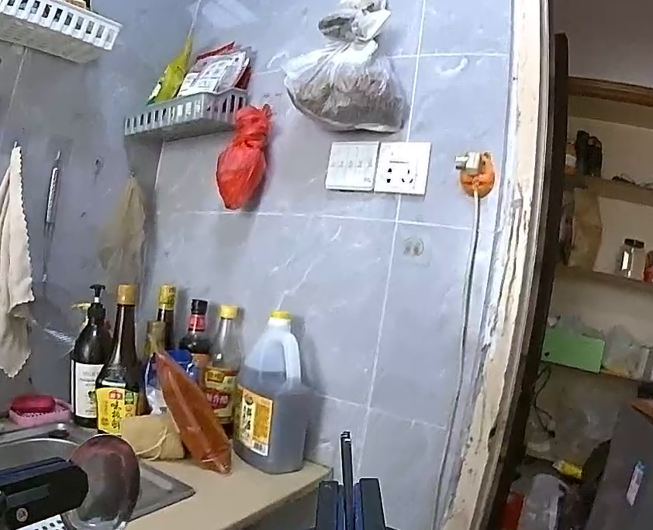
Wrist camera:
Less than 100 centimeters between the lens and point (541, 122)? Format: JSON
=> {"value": true}
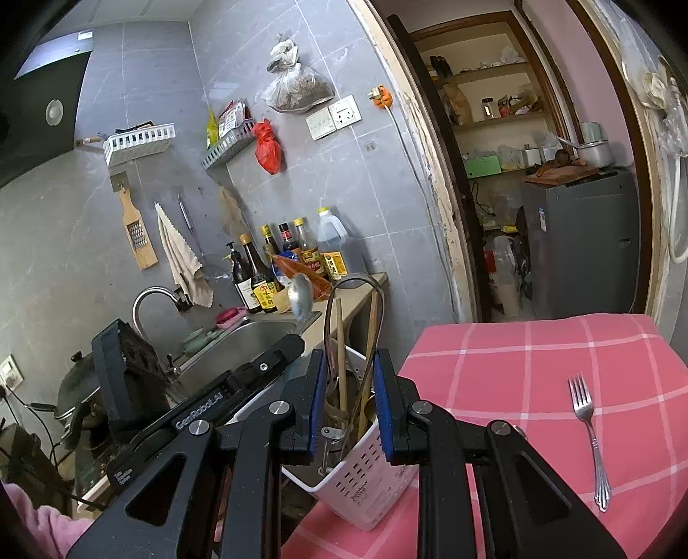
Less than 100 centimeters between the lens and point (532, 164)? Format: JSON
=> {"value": false}
